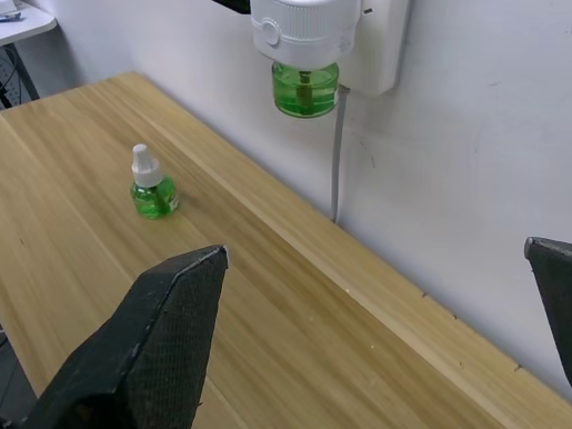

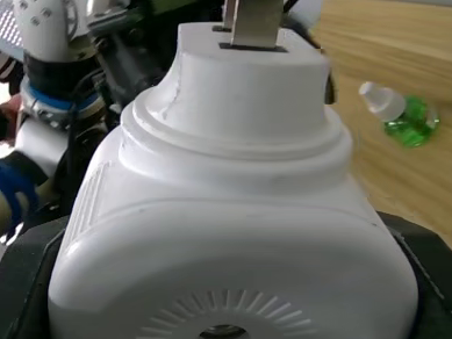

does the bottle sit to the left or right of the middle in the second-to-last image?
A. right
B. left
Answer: B.
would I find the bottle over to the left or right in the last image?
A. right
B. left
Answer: A.
